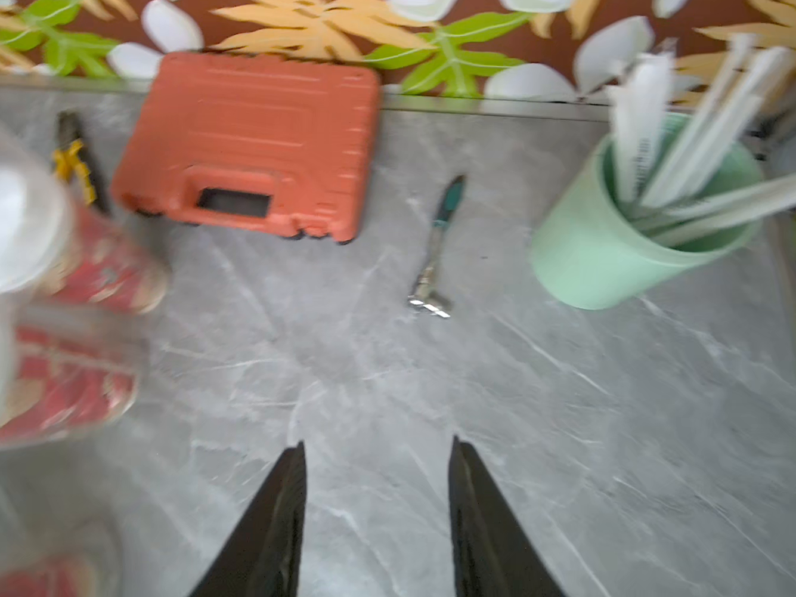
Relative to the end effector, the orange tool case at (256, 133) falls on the left.
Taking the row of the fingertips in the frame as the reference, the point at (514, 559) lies below it.
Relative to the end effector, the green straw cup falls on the right.
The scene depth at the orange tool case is 43 cm.
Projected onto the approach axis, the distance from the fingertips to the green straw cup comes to 22 cm.
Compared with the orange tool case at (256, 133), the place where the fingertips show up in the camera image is lower.
